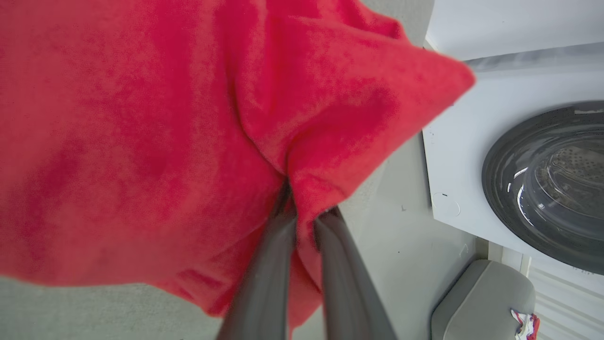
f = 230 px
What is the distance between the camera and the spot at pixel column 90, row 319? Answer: about 12.1 cm
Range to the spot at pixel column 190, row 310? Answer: about 15.3 cm
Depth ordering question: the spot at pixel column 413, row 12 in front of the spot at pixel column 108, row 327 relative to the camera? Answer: no
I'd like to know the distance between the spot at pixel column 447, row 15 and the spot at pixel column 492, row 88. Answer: about 22.2 cm
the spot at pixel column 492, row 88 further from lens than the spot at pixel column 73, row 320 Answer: yes
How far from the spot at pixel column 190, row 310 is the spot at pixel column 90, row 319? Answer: about 5.5 cm
